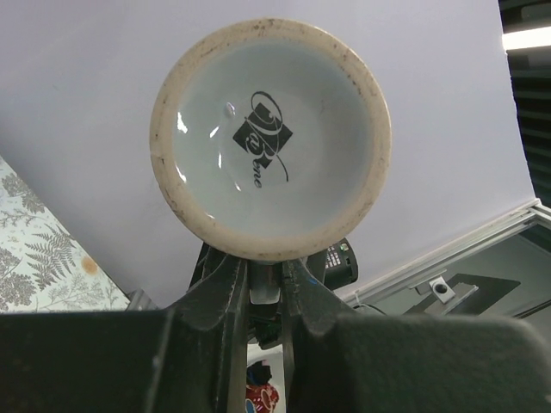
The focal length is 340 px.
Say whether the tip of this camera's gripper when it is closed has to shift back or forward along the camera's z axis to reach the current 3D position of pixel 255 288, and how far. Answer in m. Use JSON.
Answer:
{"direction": "back", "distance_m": 0.027}

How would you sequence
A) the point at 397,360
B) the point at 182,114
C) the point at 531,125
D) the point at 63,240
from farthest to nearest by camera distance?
the point at 531,125, the point at 63,240, the point at 182,114, the point at 397,360

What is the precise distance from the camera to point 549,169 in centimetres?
251.3

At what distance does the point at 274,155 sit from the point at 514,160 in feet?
2.873

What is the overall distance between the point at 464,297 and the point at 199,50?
2.875 ft

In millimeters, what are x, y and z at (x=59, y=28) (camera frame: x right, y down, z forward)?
(-376, -325, 599)

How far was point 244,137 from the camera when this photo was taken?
101 millimetres

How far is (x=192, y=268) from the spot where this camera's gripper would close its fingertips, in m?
0.688

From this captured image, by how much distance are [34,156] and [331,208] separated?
29.91 inches

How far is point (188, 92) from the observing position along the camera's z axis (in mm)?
93

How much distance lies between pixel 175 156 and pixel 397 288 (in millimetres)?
835

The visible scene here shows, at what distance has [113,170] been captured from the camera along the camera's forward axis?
0.697m

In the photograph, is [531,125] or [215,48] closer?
[215,48]

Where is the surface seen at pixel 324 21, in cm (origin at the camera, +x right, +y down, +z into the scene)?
(10.3, -35.1, 62.6)

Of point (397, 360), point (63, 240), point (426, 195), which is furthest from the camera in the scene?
point (426, 195)

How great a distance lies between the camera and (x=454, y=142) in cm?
73.6

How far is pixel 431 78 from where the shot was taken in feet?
2.240

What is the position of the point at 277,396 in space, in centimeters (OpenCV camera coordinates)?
(2.7, 56.7, 101.9)

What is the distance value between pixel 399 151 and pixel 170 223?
53.0cm

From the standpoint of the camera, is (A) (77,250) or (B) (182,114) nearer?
(B) (182,114)

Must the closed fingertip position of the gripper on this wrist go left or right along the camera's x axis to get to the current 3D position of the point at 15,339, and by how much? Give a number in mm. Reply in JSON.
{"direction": "left", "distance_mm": 23}

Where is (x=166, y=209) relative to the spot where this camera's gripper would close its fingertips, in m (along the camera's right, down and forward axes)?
(-0.222, -0.018, 0.589)

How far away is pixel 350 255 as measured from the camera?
32.8 cm

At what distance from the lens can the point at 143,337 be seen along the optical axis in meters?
0.032

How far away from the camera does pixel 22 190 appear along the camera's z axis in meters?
0.635

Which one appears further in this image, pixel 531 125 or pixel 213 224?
pixel 531 125

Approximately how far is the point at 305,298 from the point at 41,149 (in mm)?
758
